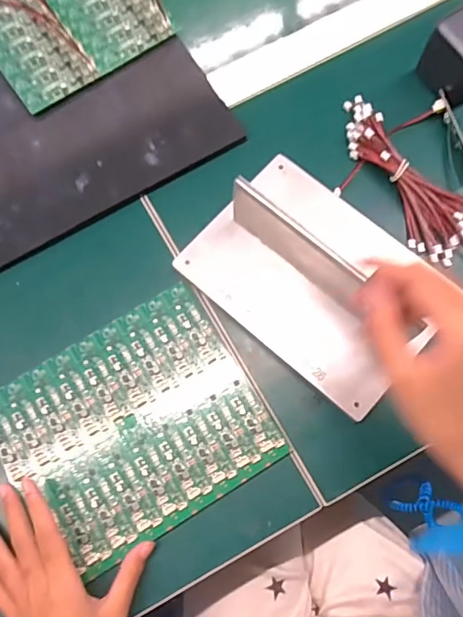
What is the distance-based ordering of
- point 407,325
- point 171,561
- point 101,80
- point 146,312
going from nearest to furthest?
point 407,325
point 171,561
point 146,312
point 101,80

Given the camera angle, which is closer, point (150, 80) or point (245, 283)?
point (245, 283)

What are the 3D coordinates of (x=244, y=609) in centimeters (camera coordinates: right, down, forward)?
(1.3, 29.0, 42.6)

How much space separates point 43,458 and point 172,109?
331 millimetres

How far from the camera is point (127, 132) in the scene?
45.4 cm

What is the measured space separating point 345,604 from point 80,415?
327 mm

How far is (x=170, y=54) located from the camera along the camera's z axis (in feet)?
1.61

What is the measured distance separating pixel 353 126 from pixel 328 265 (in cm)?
16.2

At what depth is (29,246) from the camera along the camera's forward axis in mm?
418

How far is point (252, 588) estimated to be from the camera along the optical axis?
43.3 cm

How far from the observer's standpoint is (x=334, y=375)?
0.37 meters

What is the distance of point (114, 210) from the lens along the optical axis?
1.422 ft

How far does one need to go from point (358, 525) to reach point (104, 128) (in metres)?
0.47

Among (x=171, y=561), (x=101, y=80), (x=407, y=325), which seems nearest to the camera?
(x=407, y=325)

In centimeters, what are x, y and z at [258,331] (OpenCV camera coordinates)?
(2.2, 2.0, 39.3)

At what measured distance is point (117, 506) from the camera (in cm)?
34.4

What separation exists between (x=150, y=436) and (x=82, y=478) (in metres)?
0.06

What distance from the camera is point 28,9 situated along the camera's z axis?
49.7 centimetres

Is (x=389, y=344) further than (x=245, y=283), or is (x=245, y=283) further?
(x=245, y=283)

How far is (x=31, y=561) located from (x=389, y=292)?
0.971ft

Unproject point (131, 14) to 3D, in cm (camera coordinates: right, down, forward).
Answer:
(-9.7, -27.8, 49.5)

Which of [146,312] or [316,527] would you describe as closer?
[146,312]

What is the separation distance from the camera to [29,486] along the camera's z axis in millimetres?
327
